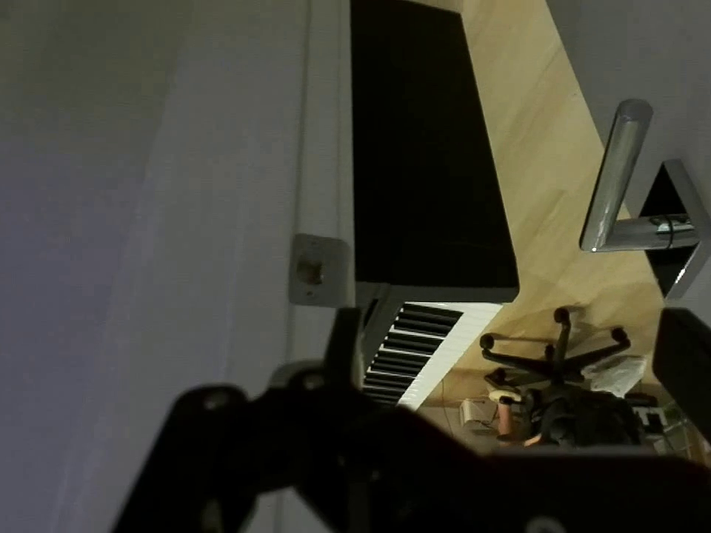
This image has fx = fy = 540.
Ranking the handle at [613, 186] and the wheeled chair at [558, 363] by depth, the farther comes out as the wheeled chair.
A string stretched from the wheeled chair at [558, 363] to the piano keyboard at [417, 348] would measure one thousand four hundred seventy-four millimetres.
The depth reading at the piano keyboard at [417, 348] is eight hundred ninety-one millimetres.
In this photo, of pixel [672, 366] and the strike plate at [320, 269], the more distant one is the strike plate at [320, 269].
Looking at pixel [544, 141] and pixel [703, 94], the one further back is pixel [544, 141].
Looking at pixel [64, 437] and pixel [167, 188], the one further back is pixel [167, 188].
